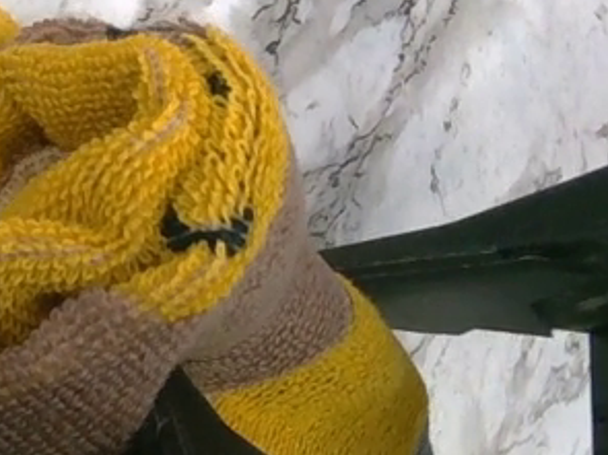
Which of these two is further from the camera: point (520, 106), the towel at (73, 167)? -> Point (520, 106) is further away.
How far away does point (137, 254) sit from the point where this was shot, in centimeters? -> Roughly 9.9 centimeters.
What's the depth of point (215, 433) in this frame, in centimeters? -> Roughly 10.4 centimeters.
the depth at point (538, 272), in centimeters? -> 16.9 centimeters or so.
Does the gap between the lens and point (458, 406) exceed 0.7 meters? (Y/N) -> N.
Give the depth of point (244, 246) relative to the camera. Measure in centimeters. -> About 10.3 centimeters from the camera.
